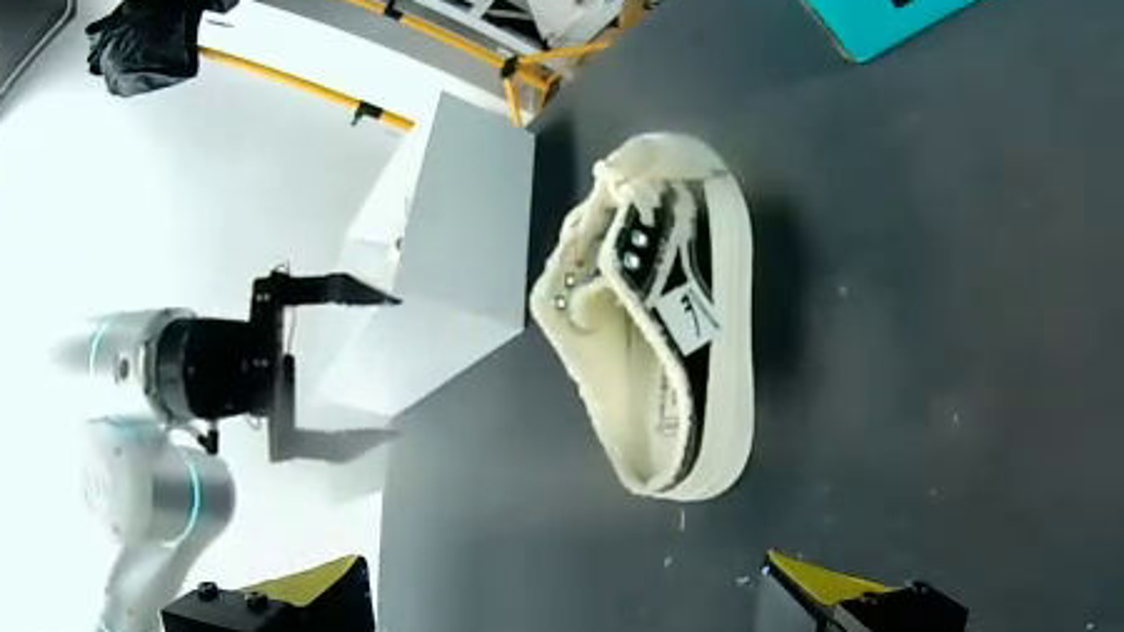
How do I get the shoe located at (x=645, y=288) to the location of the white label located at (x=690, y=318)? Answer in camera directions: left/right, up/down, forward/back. 3 centimeters to the right, 1 centimeter down and 1 centimeter forward
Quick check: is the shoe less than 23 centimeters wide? yes
